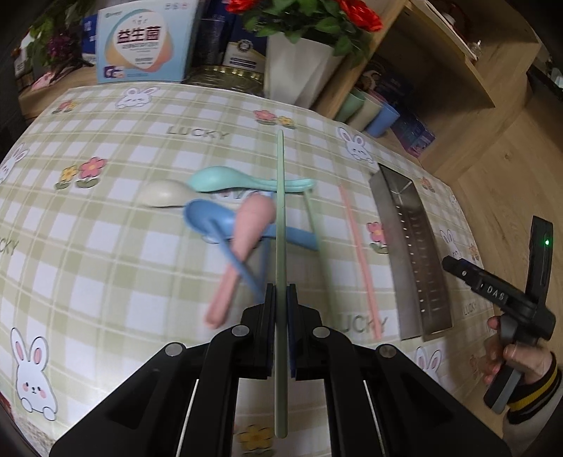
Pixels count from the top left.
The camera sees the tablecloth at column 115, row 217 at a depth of 17.9 centimeters.
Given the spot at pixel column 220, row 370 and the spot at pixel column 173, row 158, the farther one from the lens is the spot at pixel column 173, row 158.
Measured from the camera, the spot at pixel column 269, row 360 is 7.0 centimeters away.
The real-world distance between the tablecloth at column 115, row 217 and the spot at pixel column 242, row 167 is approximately 16.8 centimeters.
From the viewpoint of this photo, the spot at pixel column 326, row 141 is 38.2 centimeters away.
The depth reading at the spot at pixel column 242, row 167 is 27.0 centimeters.
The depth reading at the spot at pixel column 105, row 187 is 18.8 centimeters.
